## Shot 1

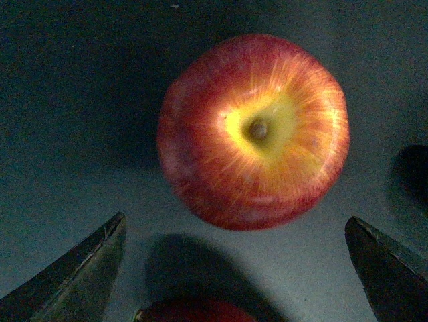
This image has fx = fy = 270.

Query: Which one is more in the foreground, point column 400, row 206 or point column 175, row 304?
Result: Should be point column 175, row 304.
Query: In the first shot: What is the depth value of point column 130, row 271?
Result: Point column 130, row 271 sits about 15.8 centimeters away.
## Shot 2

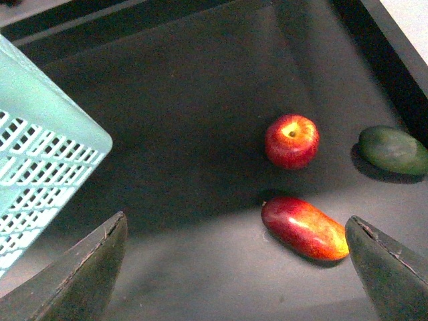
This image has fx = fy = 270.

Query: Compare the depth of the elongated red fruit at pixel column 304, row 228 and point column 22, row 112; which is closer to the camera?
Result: I'd say point column 22, row 112.
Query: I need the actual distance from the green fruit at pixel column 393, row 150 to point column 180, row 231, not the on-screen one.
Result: About 33.0 centimeters, straight-line.
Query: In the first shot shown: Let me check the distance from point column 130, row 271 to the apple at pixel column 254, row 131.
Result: Approximately 11.8 centimeters.
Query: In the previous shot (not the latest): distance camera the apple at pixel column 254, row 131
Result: Somewhere near 9.3 centimeters.
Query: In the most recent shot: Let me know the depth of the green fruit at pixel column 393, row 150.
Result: Maybe 35.9 centimeters.
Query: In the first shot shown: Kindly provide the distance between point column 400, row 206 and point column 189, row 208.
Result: About 13.3 centimeters, straight-line.
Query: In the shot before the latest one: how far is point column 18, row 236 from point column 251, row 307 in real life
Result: That's roughly 14.6 centimeters.
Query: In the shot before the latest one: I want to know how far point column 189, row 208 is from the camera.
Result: That's 10.2 centimeters.
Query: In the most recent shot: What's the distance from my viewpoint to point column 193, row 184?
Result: That's 45.6 centimeters.
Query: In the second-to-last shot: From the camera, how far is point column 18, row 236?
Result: Close to 15.9 centimeters.
